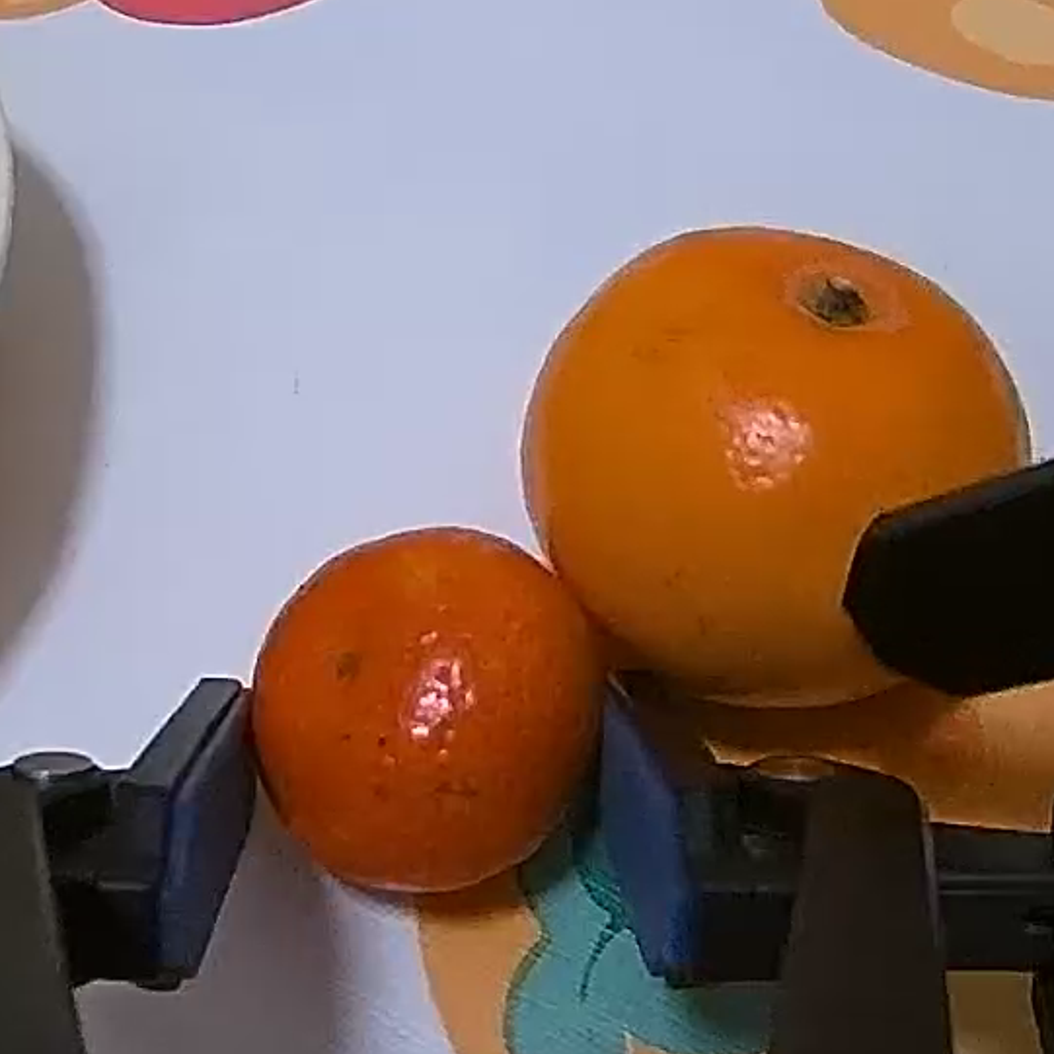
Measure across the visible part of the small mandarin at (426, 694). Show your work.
True size ≈ 3.9 cm
Edge pixels: (382, 895), (464, 528)
Size in the image = sqrt((464 - 382)^2 + (895 - 528)^2) = 376 px
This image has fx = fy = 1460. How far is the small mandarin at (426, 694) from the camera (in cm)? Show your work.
Distance from the camera = focal length * true size / size in the image = 1460 * 3.9 / 376 = 15.1 cm
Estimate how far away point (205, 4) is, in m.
0.28
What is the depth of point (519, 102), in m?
0.25
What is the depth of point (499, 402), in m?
0.20
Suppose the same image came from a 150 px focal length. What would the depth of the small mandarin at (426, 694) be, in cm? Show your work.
Distance from the camera = focal length * true size / size in the image = 150 * 3.9 / 376 = 1.6 cm
